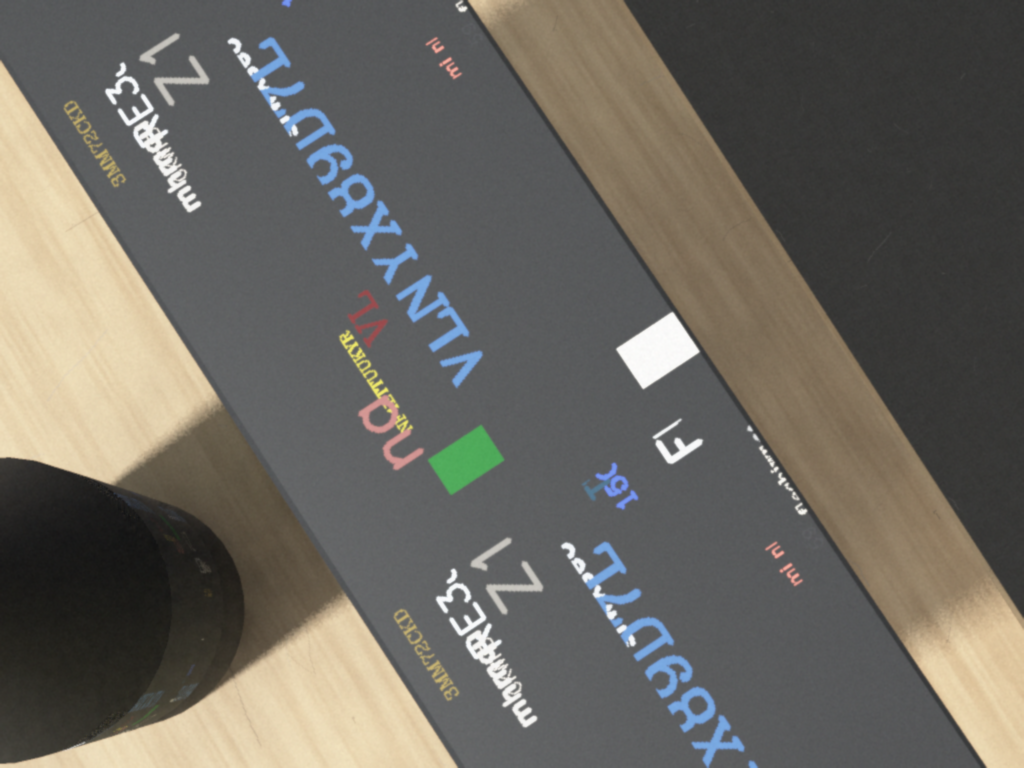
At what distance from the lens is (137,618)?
0.388 meters

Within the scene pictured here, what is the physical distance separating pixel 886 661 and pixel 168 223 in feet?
0.343

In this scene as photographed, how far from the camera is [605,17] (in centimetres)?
54.9

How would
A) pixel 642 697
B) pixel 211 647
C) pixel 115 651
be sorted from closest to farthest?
pixel 642 697 < pixel 115 651 < pixel 211 647

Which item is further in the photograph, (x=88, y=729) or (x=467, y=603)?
(x=88, y=729)

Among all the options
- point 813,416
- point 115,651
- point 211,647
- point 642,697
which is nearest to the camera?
point 642,697

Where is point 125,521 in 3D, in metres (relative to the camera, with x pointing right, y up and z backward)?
(-0.076, -0.027, -0.395)

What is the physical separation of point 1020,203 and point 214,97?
1203 millimetres

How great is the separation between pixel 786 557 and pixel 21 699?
17.3cm

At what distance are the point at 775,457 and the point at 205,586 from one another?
0.797 feet

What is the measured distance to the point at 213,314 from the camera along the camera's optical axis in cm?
25.1

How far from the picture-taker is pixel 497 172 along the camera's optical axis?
0.829 ft

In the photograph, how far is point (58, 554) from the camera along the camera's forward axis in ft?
1.205

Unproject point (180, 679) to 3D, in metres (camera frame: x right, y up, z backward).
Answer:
(-0.075, -0.067, -0.453)

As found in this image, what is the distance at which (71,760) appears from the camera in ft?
1.725

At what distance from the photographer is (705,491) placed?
248 mm

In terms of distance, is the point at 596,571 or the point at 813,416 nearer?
the point at 596,571

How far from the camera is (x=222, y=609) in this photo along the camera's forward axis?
0.489 m

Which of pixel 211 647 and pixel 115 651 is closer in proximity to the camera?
pixel 115 651

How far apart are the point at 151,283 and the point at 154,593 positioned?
0.519 feet

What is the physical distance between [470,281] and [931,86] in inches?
47.26

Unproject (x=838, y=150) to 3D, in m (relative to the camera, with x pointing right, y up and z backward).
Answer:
(0.227, 0.162, -1.392)

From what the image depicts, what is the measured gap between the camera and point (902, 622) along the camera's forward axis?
53.0cm
